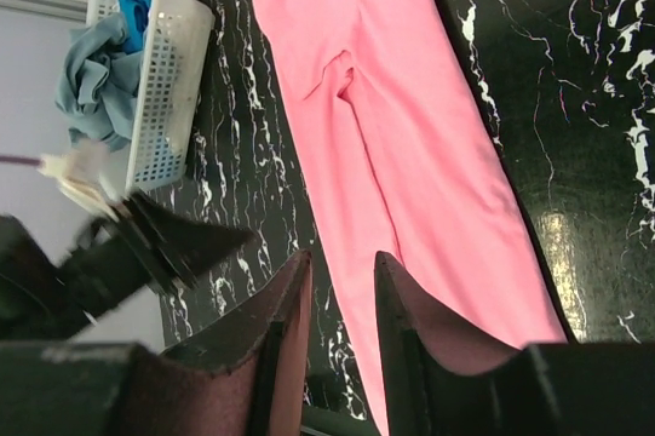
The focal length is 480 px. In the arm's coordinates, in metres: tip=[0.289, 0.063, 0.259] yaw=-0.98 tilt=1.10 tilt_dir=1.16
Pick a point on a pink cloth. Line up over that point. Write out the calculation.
Pink cloth: pixel (406, 179)
Where the gripper would land: (609, 218)
Error right in the image ~ -0.168 m
Error up in the image ~ 0.028 m
Image right, in the arm's axes = (cos(yaw), sin(yaw)) = (cos(-0.98), sin(-0.98)) = (0.557, -0.830)
Image up, in the arm's axes = (-sin(yaw), cos(yaw)) = (0.830, 0.557)
Move = error right * image right + error up * image up = -0.168 * (0.557, -0.830) + 0.028 * (0.830, 0.557) = (-0.070, 0.155) m
Target = tip + move = (0.289, 0.063) + (-0.070, 0.155) = (0.219, 0.218) m
Length of the move = sqrt((-0.070)**2 + 0.155**2) = 0.170 m
Lined up to begin with (within 0.02 m)? 0.170 >= 0.02, so no
